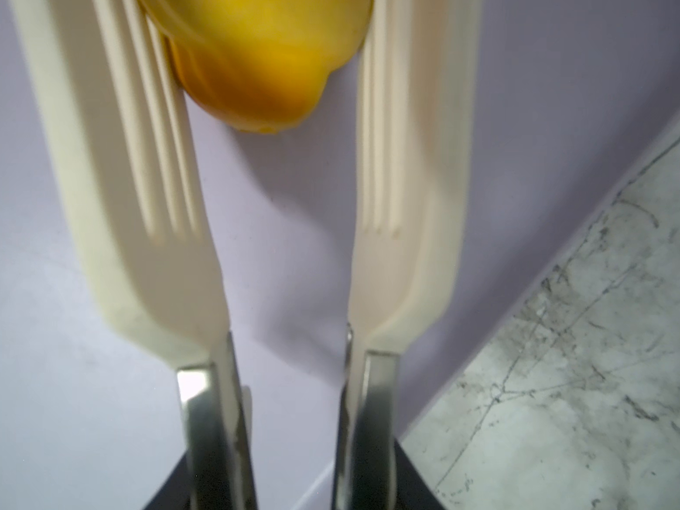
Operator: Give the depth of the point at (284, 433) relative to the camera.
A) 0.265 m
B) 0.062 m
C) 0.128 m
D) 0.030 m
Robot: C)
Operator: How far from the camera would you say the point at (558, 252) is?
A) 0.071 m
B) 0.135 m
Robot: B)
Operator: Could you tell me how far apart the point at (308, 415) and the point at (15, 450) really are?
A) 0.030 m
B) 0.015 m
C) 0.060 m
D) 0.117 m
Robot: D)
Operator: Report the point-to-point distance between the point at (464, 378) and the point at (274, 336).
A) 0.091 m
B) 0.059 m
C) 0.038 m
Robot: A)
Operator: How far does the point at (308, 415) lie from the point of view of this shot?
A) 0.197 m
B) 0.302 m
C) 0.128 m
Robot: C)
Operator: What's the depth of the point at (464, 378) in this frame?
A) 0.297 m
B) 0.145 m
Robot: B)
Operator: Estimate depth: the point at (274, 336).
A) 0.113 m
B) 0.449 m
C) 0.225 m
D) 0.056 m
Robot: A)
